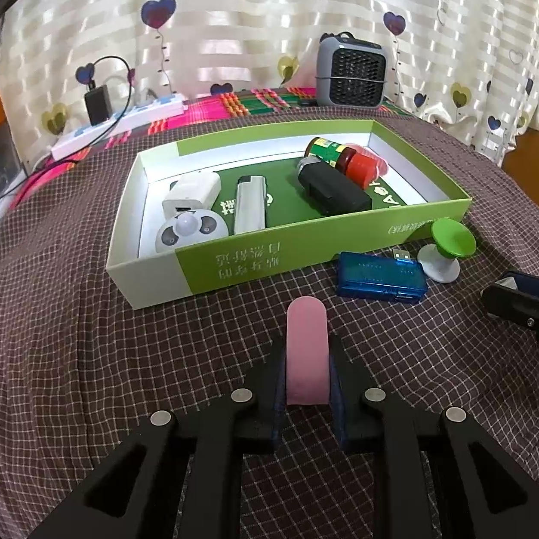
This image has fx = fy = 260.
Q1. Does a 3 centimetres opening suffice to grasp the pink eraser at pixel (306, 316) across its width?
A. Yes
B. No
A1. A

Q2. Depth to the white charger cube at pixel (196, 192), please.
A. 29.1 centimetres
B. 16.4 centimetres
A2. B

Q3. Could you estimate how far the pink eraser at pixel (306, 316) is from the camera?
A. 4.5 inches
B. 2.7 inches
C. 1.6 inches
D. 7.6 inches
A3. A

